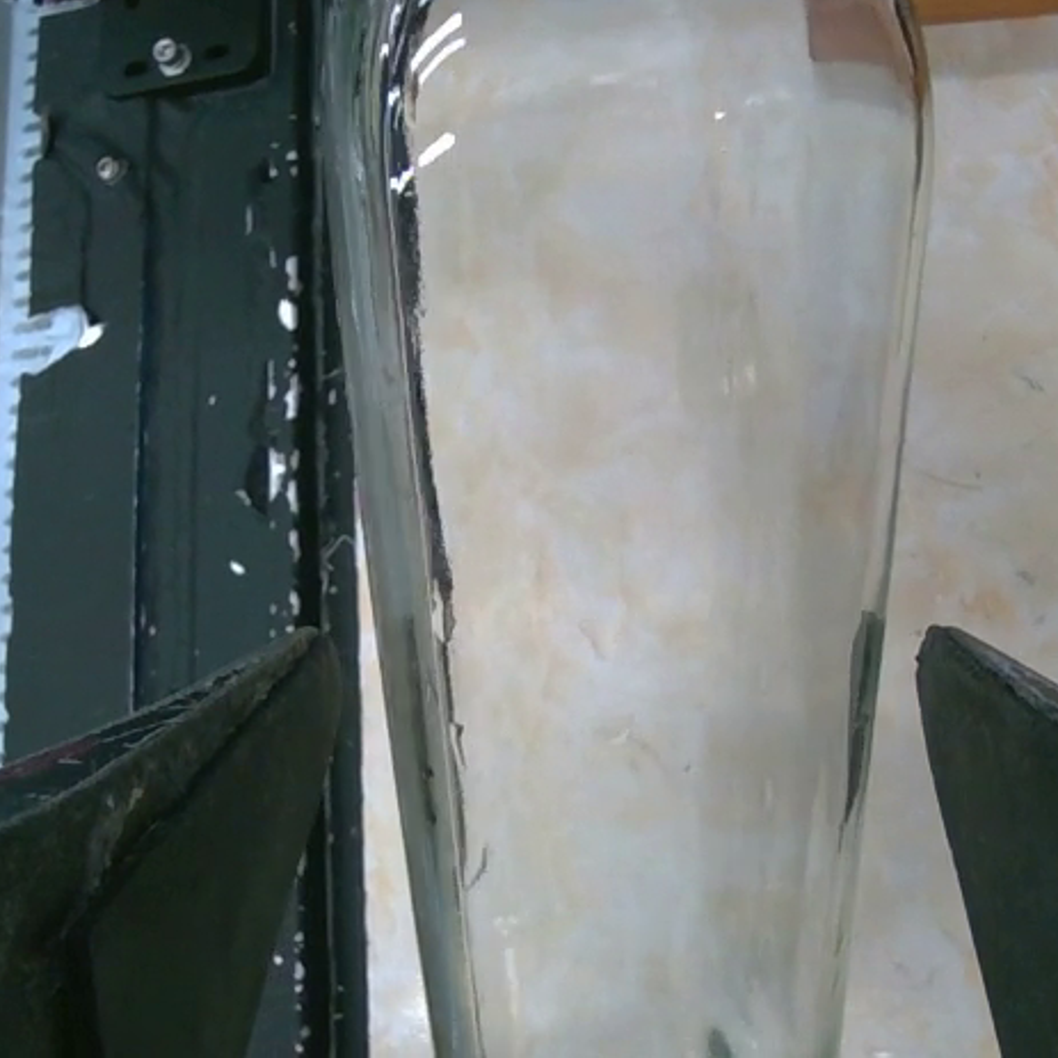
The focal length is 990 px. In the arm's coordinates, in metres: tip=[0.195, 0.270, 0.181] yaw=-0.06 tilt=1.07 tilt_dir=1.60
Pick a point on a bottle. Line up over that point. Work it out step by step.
Bottle: at (629, 131)
Spot straight below the gripper: (726, 681)
Offset right in the image ≈ -0.032 m
Offset up in the image ≈ 0.191 m
Image right, in the arm's axes = (cos(yaw), sin(yaw)) = (cos(-0.06), sin(-0.06)) = (0.998, -0.060)
Image up, in the arm's axes = (-sin(yaw), cos(yaw)) = (0.060, 0.998)
Move = offset right × image right + offset up × image up = -0.032 × (0.998, -0.060) + 0.191 × (0.060, 0.998) = (-0.020, 0.193) m
Target = tip + move = (0.195, 0.270) + (-0.020, 0.193) = (0.175, 0.463) m
Distance to move = √((-0.020)² + 0.193²) = 0.194 m
Lined up to begin with (within 0.02 m)? 0.194 ≥ 0.02, so no
